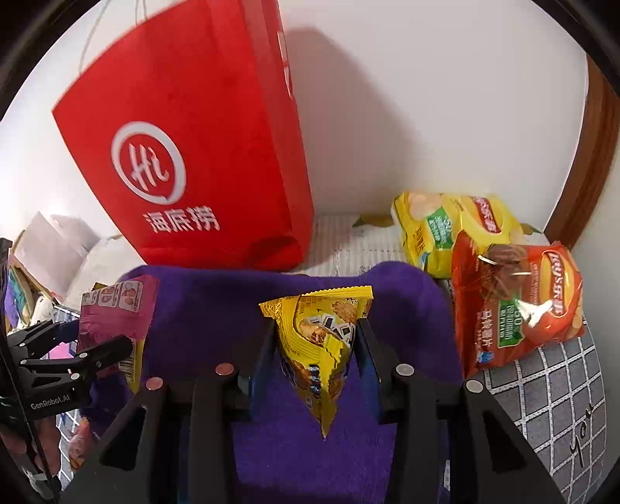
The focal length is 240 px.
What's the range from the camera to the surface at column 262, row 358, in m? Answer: 0.079 m
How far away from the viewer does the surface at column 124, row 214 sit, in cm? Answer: 19.7 cm
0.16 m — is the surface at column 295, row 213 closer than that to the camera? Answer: No
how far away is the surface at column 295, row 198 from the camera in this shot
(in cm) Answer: 21.0 cm
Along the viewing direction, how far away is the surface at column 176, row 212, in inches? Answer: 7.5 in
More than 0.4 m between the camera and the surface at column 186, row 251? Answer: No
